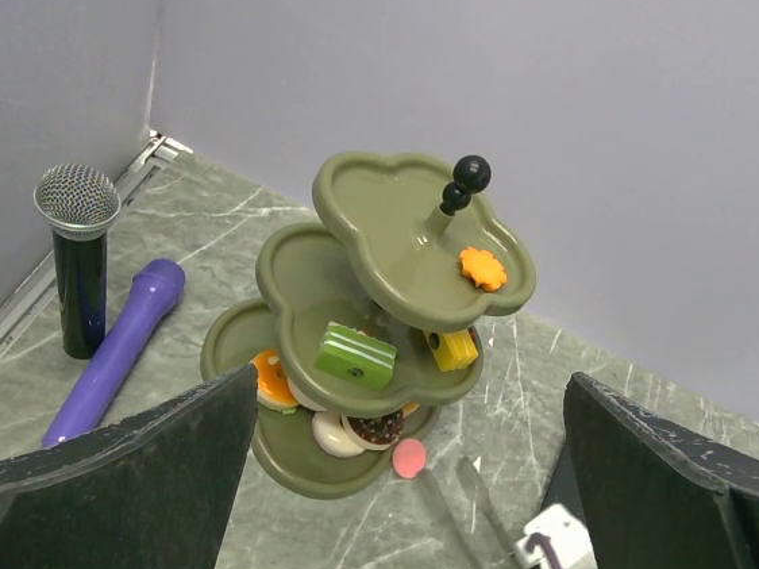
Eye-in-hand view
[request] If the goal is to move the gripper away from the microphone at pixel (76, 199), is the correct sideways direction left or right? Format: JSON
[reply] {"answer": "right"}
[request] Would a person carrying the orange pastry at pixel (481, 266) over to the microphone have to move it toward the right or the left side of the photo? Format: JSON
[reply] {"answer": "left"}
